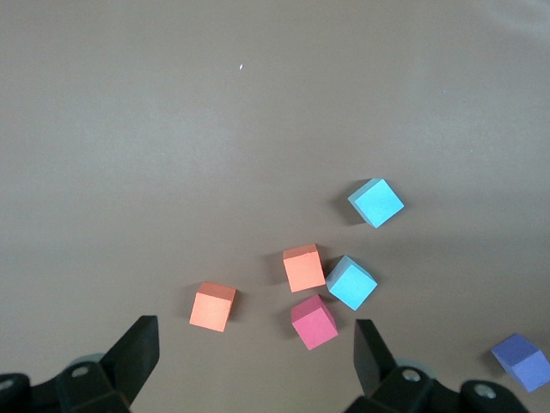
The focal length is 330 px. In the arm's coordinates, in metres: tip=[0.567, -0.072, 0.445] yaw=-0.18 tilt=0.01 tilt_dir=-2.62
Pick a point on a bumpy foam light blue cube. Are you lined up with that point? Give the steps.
Bumpy foam light blue cube: pixel (375, 200)
Spot straight below the gripper: (274, 220)
Offset right in the picture ≈ 0.166 m
Offset up in the picture ≈ 0.038 m
Picture right, in the arm's axes = (cos(yaw), sin(yaw)) = (cos(-0.18), sin(-0.18)) = (0.984, -0.179)
Picture up, in the arm's axes = (-sin(yaw), cos(yaw)) = (0.179, 0.984)
Move = offset right × picture right + offset up × picture up = 0.166 × (0.984, -0.179) + 0.038 × (0.179, 0.984) = (0.170, 0.008) m
New position = tip + move = (0.567, -0.072) + (0.170, 0.008) = (0.737, -0.064) m
Length of the move = √(0.170² + 0.008²) = 0.170 m
Lined up (within 0.02 m)? 0.170 ≥ 0.02, so no
